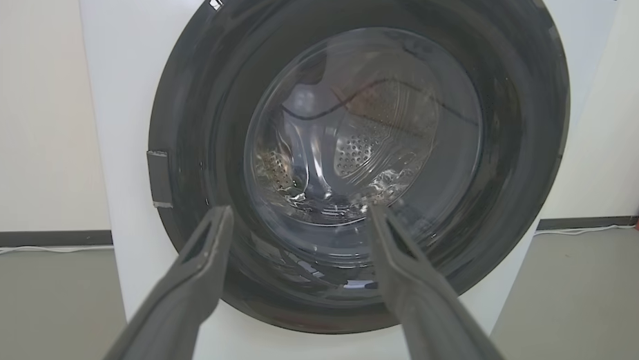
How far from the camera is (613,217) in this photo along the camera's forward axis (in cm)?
122.1

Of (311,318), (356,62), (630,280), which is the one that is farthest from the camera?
(630,280)

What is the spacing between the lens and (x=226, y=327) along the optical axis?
0.494 meters

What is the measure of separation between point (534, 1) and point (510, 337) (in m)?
0.711

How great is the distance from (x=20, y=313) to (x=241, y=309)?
64.4cm

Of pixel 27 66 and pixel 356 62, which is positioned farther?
pixel 27 66

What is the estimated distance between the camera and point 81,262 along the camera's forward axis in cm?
86.7

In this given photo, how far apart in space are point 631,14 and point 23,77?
1.540m

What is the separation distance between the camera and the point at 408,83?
418 millimetres

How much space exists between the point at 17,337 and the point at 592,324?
50.85 inches

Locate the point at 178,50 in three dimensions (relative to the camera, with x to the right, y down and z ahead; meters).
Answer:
(-0.136, -0.124, 0.314)

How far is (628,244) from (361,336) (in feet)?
3.715

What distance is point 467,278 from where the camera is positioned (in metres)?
0.498

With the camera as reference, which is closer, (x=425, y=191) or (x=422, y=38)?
(x=422, y=38)

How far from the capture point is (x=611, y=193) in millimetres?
1164

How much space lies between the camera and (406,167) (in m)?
0.484

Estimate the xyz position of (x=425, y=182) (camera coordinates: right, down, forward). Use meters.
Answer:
(0.147, 0.004, 0.489)

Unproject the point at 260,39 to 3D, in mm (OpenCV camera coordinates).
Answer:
(-60, -139, 329)

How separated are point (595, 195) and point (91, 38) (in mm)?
1420

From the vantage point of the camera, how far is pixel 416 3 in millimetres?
337

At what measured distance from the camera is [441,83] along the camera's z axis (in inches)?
16.36

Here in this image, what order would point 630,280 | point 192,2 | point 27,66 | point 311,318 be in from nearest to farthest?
point 192,2 → point 311,318 → point 27,66 → point 630,280
